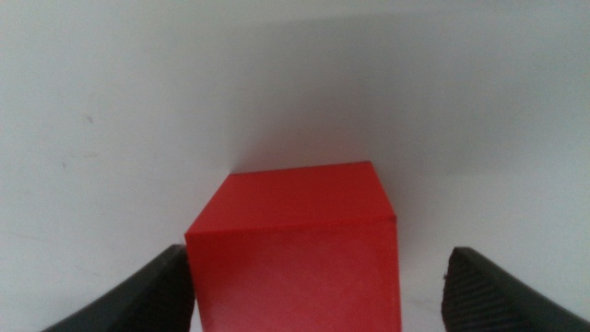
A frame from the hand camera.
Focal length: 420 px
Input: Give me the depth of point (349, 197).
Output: The camera is 11.3 centimetres from point (349, 197).
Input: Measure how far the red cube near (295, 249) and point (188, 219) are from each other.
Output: Straight line: 6.2 centimetres.
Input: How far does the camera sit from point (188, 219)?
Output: Close to 15.0 centimetres.
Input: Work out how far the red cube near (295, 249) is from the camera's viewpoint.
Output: Around 10.1 centimetres.
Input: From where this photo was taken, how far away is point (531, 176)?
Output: 14.1 centimetres from the camera.
